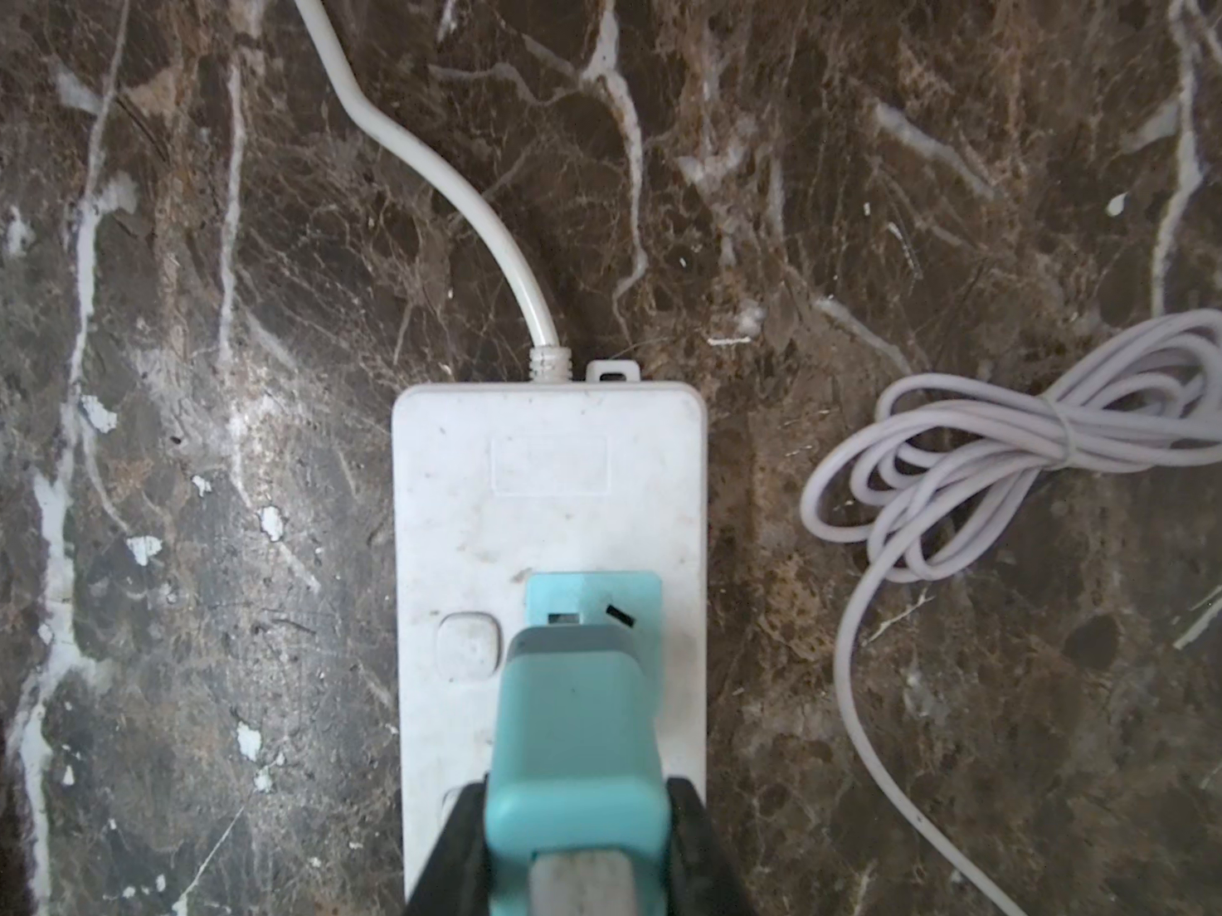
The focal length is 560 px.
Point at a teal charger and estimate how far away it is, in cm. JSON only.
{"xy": [576, 793], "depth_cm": 7.3}
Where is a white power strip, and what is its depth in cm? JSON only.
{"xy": [543, 479], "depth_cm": 13.6}
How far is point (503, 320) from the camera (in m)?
0.164
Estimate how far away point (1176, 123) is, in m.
0.161
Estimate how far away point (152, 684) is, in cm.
17.0
